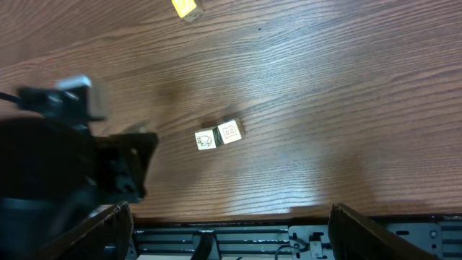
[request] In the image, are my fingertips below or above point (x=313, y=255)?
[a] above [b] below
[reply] a
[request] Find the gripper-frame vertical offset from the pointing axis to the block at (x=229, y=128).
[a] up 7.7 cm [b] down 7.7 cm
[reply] b
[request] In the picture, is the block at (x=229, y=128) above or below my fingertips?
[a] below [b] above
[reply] b
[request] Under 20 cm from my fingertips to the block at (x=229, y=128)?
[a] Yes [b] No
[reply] b
